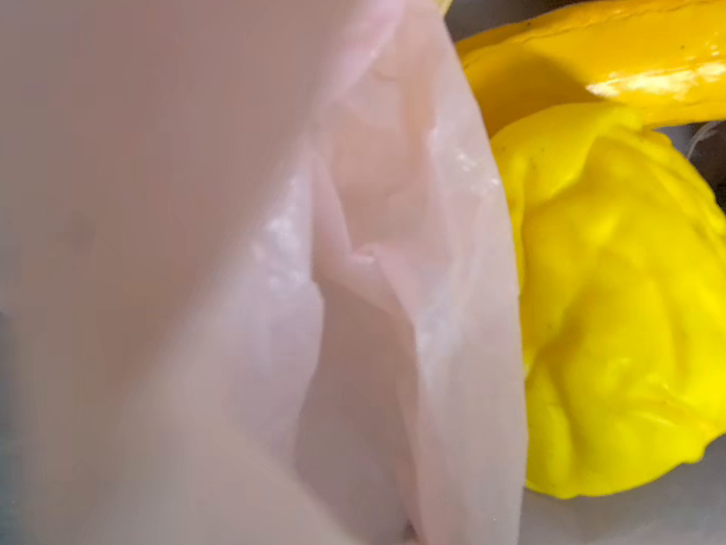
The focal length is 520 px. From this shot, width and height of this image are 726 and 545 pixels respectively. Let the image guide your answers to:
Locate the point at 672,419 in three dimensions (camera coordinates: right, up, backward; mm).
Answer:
(54, -24, -85)

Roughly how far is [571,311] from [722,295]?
0.029 metres

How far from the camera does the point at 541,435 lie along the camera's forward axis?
0.304 ft

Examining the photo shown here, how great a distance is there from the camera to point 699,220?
86 mm

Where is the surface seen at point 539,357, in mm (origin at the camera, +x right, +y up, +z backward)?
(31, -14, -88)

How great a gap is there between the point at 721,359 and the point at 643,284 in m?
0.020

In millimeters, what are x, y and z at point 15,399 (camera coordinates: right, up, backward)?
(-72, -24, -127)

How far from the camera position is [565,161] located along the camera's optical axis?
3.43 inches

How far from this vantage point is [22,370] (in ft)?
0.415

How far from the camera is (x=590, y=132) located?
0.088 meters

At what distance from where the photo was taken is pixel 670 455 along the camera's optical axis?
88mm

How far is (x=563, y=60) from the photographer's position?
0.098 metres

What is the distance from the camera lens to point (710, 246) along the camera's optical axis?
0.086 meters

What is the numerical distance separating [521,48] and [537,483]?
8.0 centimetres

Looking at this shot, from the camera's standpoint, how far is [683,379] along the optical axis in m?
0.084
